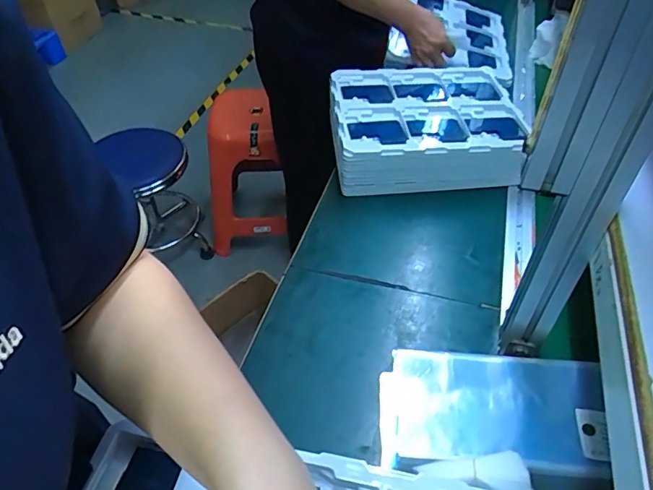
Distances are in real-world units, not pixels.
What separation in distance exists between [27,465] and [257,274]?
37.23 inches

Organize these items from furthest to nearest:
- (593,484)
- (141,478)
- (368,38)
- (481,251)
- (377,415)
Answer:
(368,38)
(481,251)
(377,415)
(593,484)
(141,478)

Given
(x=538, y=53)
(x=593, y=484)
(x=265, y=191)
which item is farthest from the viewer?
(x=265, y=191)

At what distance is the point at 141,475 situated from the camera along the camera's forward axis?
1.142 ft

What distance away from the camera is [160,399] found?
25.8cm

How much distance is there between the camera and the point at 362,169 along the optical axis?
753mm

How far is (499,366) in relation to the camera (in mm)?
525

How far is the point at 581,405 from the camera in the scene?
49.2 centimetres

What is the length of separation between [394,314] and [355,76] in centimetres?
50.1

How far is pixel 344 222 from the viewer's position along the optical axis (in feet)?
2.46

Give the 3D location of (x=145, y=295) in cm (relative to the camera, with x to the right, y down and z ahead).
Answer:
(-11.5, 3.2, 30.3)

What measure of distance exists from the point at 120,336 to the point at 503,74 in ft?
3.37

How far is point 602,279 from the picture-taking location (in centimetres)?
41.1

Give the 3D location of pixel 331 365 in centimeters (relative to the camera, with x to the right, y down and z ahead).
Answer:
(0.7, 14.6, 58.2)

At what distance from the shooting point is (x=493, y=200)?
782 mm

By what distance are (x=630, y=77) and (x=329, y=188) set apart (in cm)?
51.6

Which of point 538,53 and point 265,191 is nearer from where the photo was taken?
point 538,53

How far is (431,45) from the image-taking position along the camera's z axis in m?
0.96

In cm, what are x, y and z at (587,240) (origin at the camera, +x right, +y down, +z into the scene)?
(23.6, -0.4, 43.4)

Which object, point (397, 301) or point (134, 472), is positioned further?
point (397, 301)

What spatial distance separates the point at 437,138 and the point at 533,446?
469 mm

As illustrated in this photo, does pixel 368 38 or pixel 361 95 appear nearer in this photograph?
pixel 361 95

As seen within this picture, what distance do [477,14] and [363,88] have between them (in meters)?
0.56
